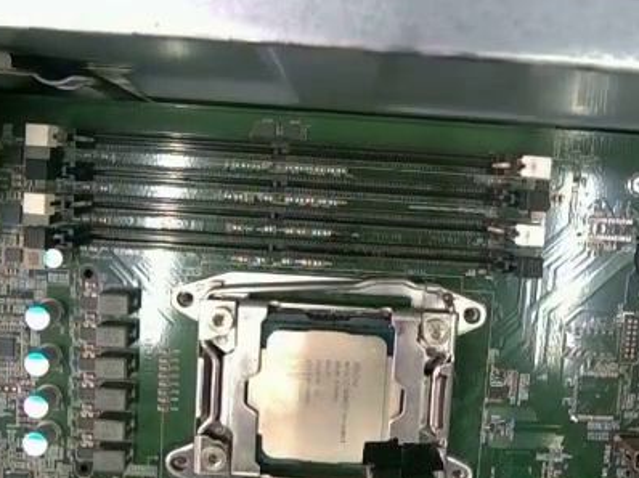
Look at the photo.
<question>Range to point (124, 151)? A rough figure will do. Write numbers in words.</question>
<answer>Two hundred ten millimetres.</answer>
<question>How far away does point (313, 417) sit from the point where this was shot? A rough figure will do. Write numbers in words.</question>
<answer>Two hundred eleven millimetres.</answer>
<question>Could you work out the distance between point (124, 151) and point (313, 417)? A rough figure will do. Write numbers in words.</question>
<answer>One hundred seven millimetres.</answer>
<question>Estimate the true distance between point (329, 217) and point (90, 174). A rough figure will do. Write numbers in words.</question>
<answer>Seventy-eight millimetres.</answer>
